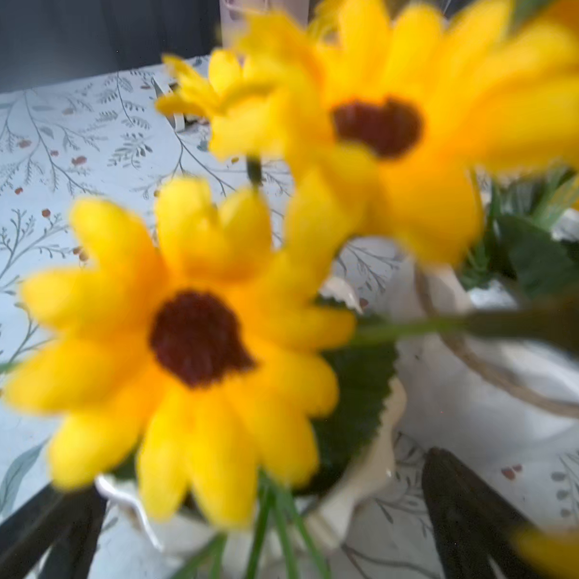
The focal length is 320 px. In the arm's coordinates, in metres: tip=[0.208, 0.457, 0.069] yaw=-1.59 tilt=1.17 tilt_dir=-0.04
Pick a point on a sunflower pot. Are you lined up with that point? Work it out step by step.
Sunflower pot: pixel (360, 493)
Going straight down, the gripper lands at: (265, 502)
Gap right in the picture ≈ 0.018 m
Gap up in the picture ≈ -0.010 m, ignoring height (the point only appears above the landing spot because of the viewpoint)
Picture right, in the arm's axes = (cos(yaw), sin(yaw)) = (cos(-1.59), sin(-1.59)) = (-0.019, -1.000)
Picture up, in the arm's axes = (-sin(yaw), cos(yaw)) = (1.000, -0.019)
Move = gap right * picture right + gap up * picture up = 0.018 * (-0.019, -1.000) + (-0.010) * (1.000, -0.019) = (-0.010, -0.018) m
New position = tip + move = (0.208, 0.457) + (-0.010, -0.018) = (0.198, 0.439) m
Length of the move = sqrt((-0.010)^2 + (-0.018)^2) = 0.021 m
Lined up (within 0.02 m)? 0.021 >= 0.02, so no
